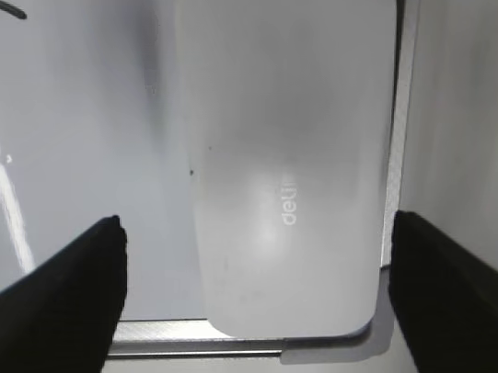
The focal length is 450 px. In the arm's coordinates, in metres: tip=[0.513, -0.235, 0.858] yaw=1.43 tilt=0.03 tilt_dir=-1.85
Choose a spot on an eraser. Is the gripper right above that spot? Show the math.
Eraser: pixel (287, 140)
Going straight down, the gripper lands at: (257, 203)
Gap right in the image ≈ 0.009 m
Gap up in the image ≈ 0.020 m
Image right, in the arm's axes = (cos(yaw), sin(yaw)) = (cos(1.43), sin(1.43)) = (0.140, 0.990)
Image up, in the arm's axes = (-sin(yaw), cos(yaw)) = (-0.990, 0.140)
Move = gap right × image right + gap up × image up = 0.009 × (0.140, 0.990) + 0.020 × (-0.990, 0.140) = (-0.019, 0.012) m
Target = tip + move = (0.513, -0.235) + (-0.019, 0.012) = (0.494, -0.223) m
Length of the move = √((-0.019)² + 0.012²) = 0.022 m
Lined up (within 0.02 m)? 0.022 ≥ 0.02, so no
